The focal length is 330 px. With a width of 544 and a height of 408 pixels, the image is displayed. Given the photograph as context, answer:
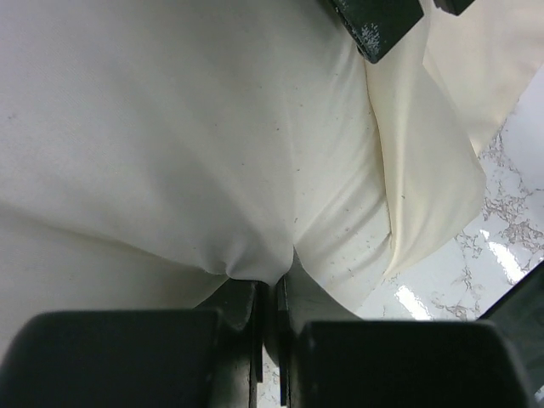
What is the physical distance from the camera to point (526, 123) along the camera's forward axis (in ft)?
1.01

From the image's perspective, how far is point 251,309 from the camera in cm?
7.8

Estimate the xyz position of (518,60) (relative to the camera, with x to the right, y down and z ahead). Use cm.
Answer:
(21.5, -12.9, 29.4)

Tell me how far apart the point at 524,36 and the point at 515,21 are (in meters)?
0.02

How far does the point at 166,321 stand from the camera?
0.03m

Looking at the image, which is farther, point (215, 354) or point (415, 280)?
point (415, 280)

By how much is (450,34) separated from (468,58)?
2.7 centimetres

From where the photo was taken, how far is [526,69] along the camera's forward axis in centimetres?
29.7

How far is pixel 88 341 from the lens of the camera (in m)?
0.03

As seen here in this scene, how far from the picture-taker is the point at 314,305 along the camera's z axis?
0.260 feet

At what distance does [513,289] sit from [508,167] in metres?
0.12

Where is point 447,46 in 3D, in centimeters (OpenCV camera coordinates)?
(14.2, -13.2, 27.3)

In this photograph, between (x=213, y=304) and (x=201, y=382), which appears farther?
(x=213, y=304)

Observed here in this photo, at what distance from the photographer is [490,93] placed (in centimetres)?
29.4

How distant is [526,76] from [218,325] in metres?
0.37

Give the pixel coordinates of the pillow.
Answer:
[196, 153]

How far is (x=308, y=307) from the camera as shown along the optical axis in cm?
7.7

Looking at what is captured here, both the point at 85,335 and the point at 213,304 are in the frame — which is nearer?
the point at 85,335
